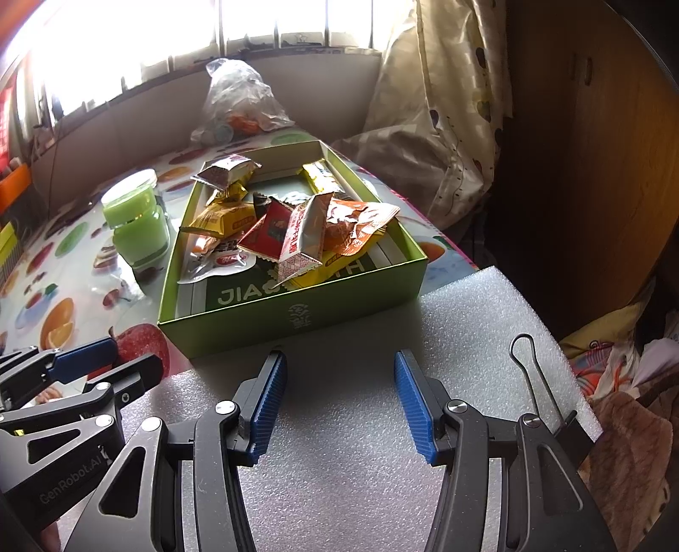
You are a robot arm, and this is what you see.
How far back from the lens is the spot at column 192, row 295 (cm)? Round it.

16 cm

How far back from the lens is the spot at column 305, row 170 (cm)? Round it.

26 cm

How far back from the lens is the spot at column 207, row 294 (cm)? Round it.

17 cm

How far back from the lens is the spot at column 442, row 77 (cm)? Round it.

42 cm

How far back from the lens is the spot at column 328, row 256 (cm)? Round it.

15 cm

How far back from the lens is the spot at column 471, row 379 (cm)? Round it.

12 cm

